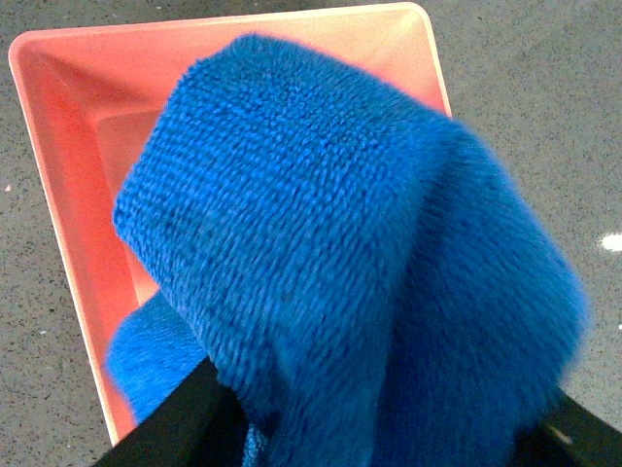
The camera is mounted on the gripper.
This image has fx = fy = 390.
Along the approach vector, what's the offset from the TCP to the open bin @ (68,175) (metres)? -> Looks like 0.136 m.
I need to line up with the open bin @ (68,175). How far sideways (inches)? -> 5.9 in left, more or less.
